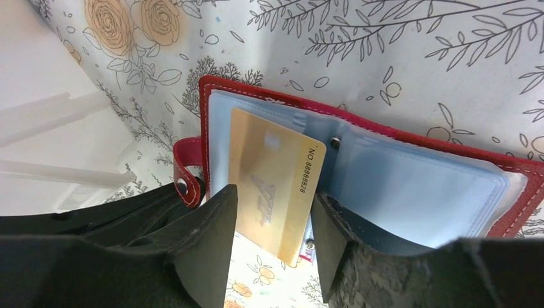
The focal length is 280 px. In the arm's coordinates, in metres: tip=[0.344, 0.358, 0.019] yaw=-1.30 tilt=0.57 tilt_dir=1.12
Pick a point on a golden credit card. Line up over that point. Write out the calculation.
Golden credit card: at (276, 157)
Where the gripper would land: (273, 191)
Offset right in the picture ≈ 0.003 m
Offset up in the picture ≈ 0.022 m
Picture right, in the arm's axes = (cos(yaw), sin(yaw)) = (cos(-1.30), sin(-1.30)) = (0.267, -0.964)
Picture up, in the arm's axes = (-sin(yaw), cos(yaw)) = (0.964, 0.267)
Move = offset right · picture right + offset up · picture up = 0.003 · (0.267, -0.964) + 0.022 · (0.964, 0.267) = (0.022, 0.003) m
Target = tip + move = (0.344, 0.358) + (0.022, 0.003) = (0.366, 0.361) m
Length of the move = √(0.022² + 0.003²) = 0.022 m
Already lined up (within 0.02 m)? 0.022 ≥ 0.02, so no
